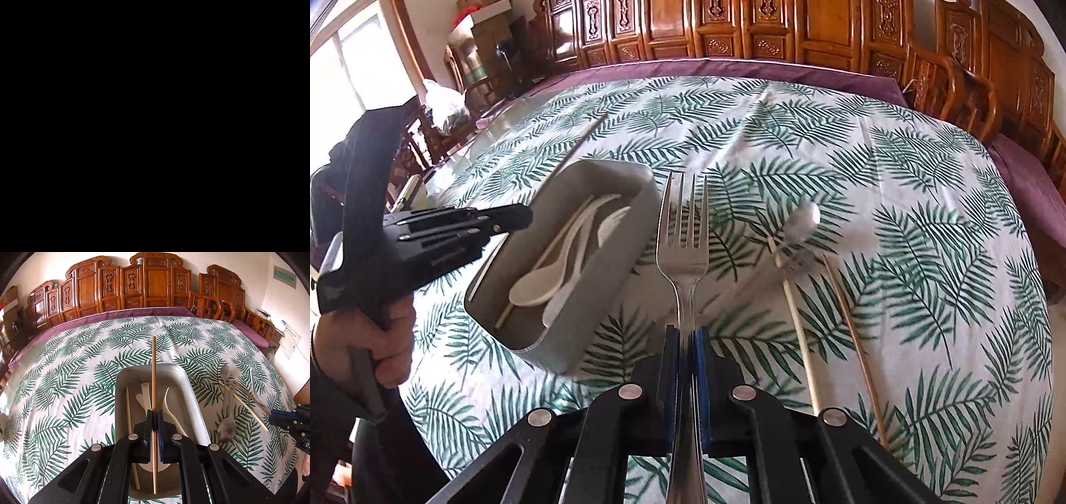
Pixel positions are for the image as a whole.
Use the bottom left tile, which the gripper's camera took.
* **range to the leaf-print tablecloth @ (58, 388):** 24 cm
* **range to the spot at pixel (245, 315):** 100 cm
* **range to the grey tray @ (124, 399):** 22 cm
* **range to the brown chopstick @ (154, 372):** 15 cm
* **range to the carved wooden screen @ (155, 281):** 83 cm
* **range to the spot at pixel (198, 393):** 25 cm
